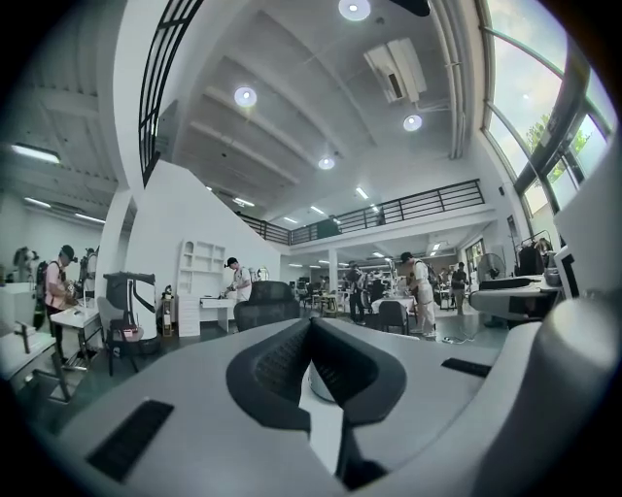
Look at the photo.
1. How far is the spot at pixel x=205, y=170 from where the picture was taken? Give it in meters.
6.156 m
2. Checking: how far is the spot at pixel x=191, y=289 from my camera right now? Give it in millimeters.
2703 mm
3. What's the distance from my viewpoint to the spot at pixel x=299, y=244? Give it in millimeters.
7223 mm
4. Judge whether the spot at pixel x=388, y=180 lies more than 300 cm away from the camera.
yes
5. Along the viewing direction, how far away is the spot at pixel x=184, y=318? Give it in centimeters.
216.7 cm
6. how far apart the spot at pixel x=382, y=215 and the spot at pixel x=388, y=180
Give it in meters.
2.212 m
